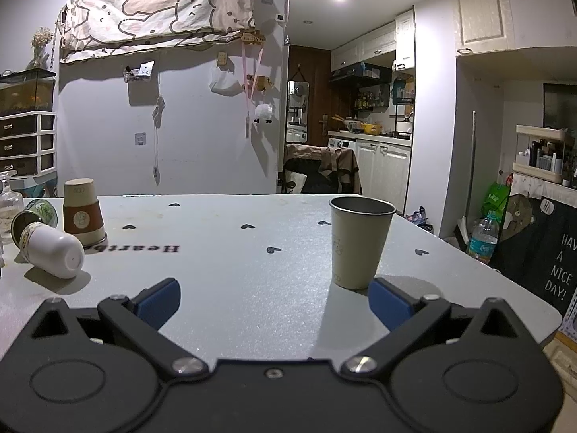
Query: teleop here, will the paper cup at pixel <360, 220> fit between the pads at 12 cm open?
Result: Yes.
